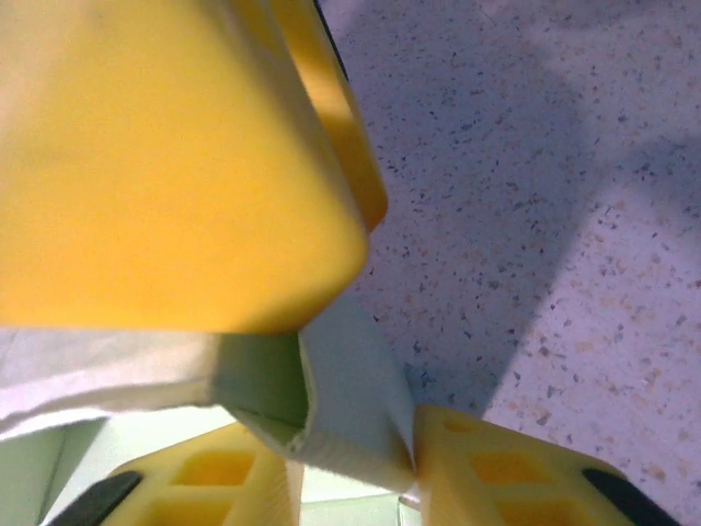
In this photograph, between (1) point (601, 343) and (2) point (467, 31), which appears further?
(2) point (467, 31)

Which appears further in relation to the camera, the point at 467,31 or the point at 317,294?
the point at 467,31

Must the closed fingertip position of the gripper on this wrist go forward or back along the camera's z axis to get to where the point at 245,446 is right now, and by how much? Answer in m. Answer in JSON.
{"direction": "back", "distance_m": 0.021}

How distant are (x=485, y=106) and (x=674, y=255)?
106 mm

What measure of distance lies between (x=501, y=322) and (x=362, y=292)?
5.4cm

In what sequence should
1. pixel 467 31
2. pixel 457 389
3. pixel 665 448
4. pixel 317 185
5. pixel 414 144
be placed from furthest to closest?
pixel 467 31 > pixel 414 144 > pixel 457 389 > pixel 665 448 > pixel 317 185

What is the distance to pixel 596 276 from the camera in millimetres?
141

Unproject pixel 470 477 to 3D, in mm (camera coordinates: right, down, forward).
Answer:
(17, 30, 62)

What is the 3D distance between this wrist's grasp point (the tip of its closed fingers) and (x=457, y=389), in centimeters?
5.5

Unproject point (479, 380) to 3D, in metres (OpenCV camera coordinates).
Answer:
(0.041, 0.036, 0.136)

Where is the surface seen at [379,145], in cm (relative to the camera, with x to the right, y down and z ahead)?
(1.4, -6.1, 21.4)

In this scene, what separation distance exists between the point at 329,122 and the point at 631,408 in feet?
0.37

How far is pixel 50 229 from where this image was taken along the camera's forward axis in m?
0.03

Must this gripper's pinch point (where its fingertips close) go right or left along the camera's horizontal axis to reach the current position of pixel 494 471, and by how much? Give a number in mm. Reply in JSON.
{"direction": "right", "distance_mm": 22}

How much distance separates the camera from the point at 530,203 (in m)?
0.17

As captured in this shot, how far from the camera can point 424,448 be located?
0.259ft

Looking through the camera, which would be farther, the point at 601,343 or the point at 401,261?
the point at 401,261

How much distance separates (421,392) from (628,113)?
0.14 m

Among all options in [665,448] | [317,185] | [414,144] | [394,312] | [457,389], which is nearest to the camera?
[317,185]

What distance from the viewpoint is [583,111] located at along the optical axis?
0.18 meters

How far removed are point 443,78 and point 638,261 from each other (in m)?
0.14

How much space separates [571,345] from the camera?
5.21 inches

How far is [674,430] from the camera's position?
11.2 centimetres

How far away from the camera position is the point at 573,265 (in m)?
0.15

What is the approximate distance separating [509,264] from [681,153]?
0.07 meters

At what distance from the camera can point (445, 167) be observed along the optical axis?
0.19m

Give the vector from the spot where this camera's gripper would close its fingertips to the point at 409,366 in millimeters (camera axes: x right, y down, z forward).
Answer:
(18, -1, 54)
